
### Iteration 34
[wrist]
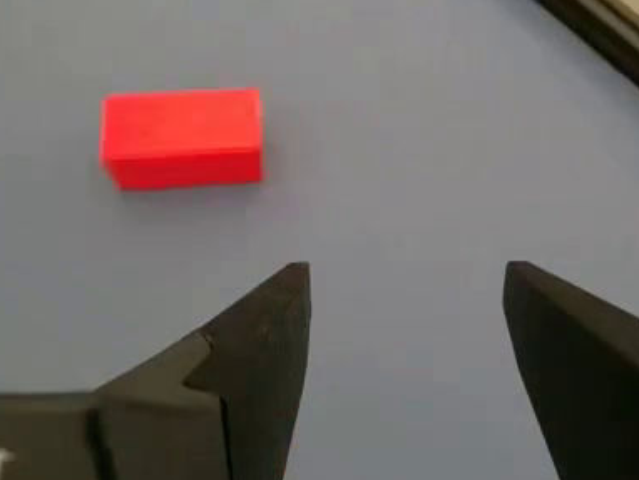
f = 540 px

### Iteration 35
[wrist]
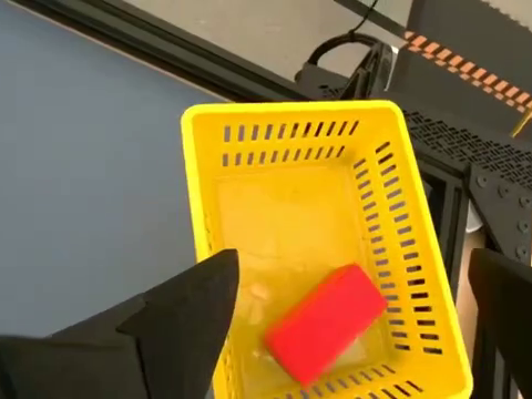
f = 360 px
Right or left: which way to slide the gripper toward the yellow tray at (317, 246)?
Left.
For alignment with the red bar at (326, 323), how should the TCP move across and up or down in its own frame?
0.7 cm left and 6.6 cm down.
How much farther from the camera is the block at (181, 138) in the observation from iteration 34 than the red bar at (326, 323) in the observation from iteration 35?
2.8 cm.
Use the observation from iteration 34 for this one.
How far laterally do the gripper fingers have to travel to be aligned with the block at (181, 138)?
7.8 cm left.
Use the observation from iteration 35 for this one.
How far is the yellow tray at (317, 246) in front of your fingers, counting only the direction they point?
Approx. 9.9 cm.
